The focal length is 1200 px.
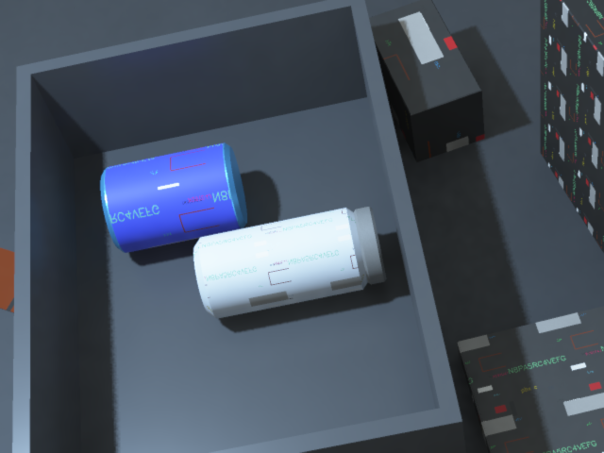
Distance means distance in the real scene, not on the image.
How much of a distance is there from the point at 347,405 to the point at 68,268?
0.876 ft

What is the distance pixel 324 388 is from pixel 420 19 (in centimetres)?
34.0

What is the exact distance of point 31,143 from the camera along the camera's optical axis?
0.974 m

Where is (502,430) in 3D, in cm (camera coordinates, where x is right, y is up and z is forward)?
(14.6, -14.8, 87.4)

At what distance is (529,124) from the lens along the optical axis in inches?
41.41

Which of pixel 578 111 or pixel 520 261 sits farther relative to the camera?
pixel 520 261

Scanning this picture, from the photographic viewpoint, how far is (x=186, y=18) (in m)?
1.195

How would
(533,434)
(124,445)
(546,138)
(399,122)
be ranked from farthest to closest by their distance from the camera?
1. (399,122)
2. (546,138)
3. (124,445)
4. (533,434)

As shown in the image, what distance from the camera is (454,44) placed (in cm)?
103.0

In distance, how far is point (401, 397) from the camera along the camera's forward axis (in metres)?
0.920

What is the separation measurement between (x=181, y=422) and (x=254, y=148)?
0.886 ft

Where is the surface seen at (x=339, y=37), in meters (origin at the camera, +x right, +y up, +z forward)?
(0.032, 0.162, 1.028)

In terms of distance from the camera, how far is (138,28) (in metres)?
1.198

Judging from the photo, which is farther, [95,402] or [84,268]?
[84,268]

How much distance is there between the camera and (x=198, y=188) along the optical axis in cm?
97.9

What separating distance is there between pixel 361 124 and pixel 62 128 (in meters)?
0.268

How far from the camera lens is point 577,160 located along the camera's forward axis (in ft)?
3.090
